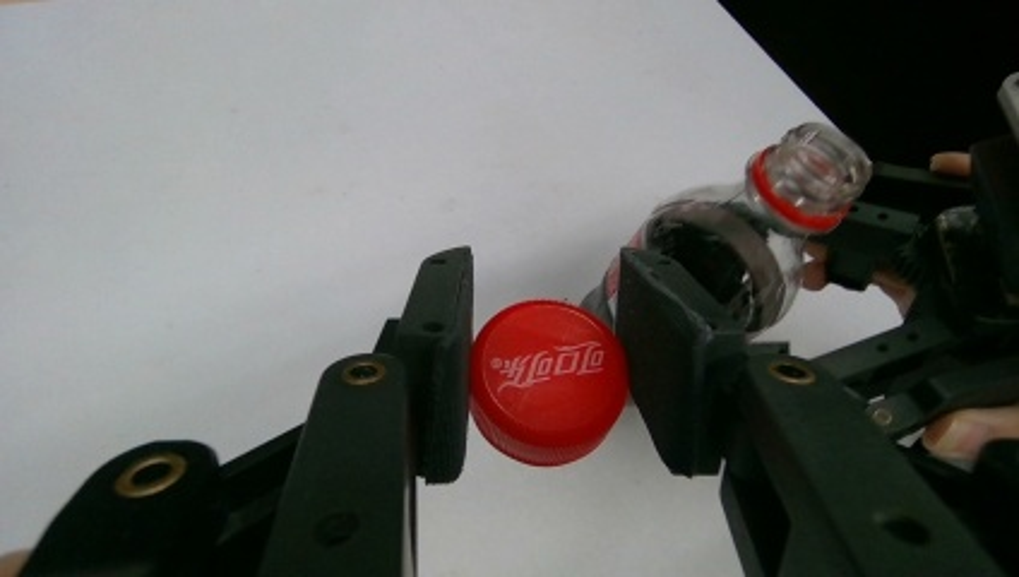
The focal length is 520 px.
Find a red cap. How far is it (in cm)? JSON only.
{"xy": [546, 383], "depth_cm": 9.6}
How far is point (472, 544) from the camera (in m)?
0.240
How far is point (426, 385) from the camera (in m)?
0.082
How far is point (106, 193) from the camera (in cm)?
26.0
